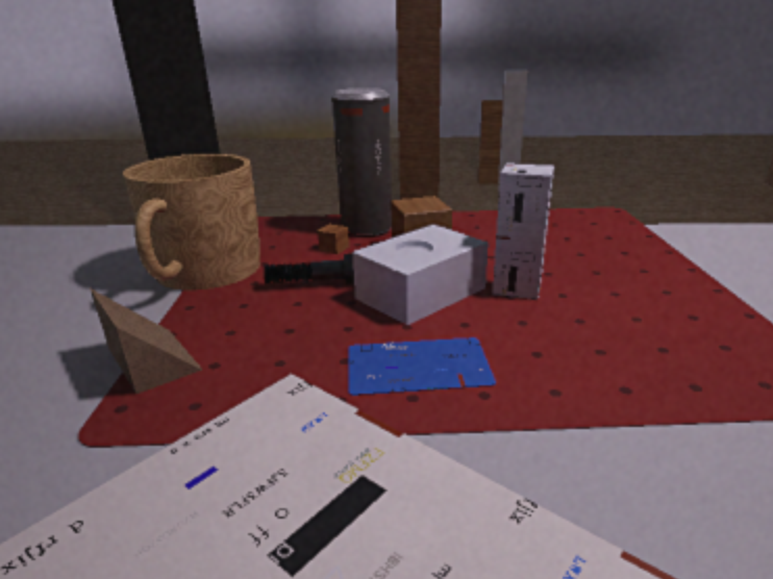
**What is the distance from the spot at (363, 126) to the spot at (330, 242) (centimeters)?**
10.9

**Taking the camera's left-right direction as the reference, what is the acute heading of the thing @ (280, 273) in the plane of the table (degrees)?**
5

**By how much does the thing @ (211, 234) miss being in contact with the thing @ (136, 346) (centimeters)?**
4.2

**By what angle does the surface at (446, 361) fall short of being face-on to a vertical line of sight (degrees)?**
0

